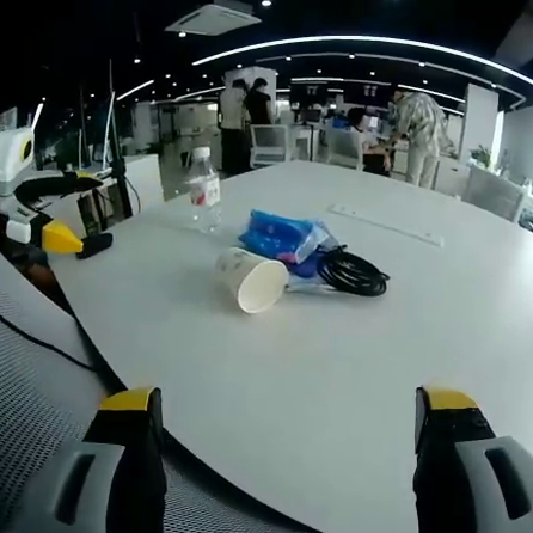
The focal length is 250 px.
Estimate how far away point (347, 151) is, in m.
2.358
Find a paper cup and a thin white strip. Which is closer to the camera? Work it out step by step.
Paper cup: at (255, 280), depth ≈ 30.2 cm
Thin white strip: at (463, 100), depth ≈ 327.9 cm
Compare the depths: 30.2 < 327.9
Answer: paper cup
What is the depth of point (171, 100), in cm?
438.0
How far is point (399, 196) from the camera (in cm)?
77.6
